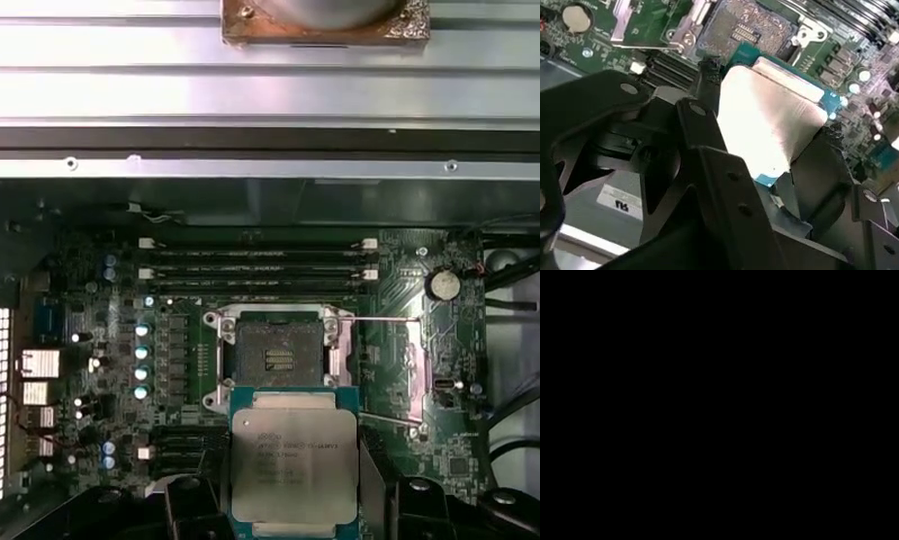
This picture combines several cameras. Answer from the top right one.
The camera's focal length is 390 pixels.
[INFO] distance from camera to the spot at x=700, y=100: 12.1 cm
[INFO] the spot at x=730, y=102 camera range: 14.3 cm
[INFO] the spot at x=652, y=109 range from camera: 11.0 cm
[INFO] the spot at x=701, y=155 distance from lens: 8.7 cm
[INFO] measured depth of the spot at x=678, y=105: 10.9 cm
